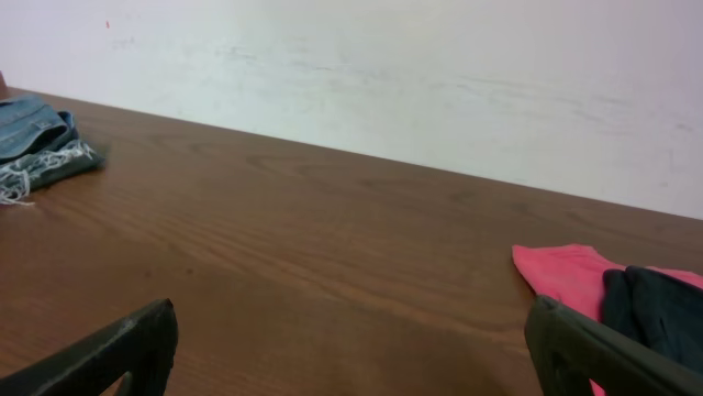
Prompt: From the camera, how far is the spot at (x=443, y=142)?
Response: 574 millimetres

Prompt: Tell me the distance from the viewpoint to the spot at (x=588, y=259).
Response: 399 millimetres

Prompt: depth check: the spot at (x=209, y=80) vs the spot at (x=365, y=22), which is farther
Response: The spot at (x=209, y=80)

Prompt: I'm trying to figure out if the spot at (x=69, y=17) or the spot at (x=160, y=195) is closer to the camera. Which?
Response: The spot at (x=160, y=195)

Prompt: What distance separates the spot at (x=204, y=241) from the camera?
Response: 390 millimetres

